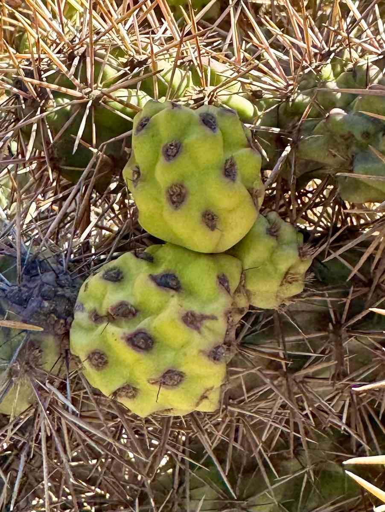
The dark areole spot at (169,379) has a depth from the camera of 16.5cm.
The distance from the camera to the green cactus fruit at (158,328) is 16.5cm.
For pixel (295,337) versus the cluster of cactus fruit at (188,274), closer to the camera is the cluster of cactus fruit at (188,274).
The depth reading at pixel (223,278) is 17.3cm.
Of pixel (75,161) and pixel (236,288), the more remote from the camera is pixel (75,161).
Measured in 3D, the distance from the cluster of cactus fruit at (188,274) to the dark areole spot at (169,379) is 1.9cm.
